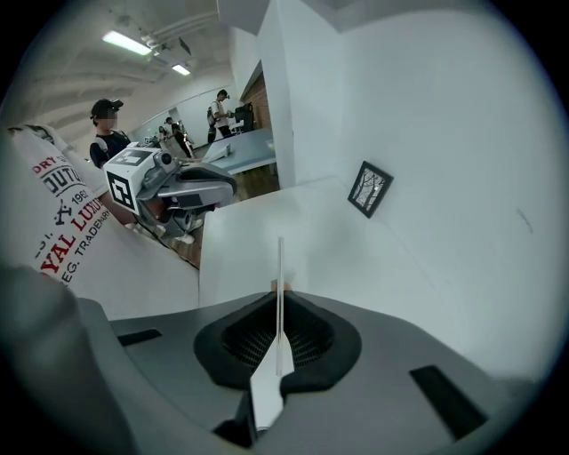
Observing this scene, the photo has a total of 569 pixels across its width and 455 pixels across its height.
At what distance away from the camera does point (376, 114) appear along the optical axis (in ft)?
0.87

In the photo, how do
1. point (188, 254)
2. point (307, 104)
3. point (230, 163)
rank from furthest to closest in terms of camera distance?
point (188, 254) > point (230, 163) > point (307, 104)

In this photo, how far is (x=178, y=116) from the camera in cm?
336.0

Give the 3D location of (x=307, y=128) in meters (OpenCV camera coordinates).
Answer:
(0.084, -0.343, 0.413)

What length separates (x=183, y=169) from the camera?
0.574 feet

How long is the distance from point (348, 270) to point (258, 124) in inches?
108.98

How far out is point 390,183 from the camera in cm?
31.3

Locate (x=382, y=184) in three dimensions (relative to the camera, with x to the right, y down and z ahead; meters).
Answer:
(0.291, -0.120, 0.334)

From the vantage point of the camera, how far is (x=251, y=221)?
1.520 feet

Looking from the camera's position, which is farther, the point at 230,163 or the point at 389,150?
the point at 230,163

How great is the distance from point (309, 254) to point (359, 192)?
27.8 centimetres

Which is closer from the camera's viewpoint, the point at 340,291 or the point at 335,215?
the point at 340,291

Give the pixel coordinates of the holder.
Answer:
(284, 287)

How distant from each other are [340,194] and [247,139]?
1.31m

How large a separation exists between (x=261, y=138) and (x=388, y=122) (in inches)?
50.45

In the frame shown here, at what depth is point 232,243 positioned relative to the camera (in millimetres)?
413

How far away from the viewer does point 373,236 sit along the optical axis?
366mm

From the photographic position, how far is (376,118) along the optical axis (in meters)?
0.27
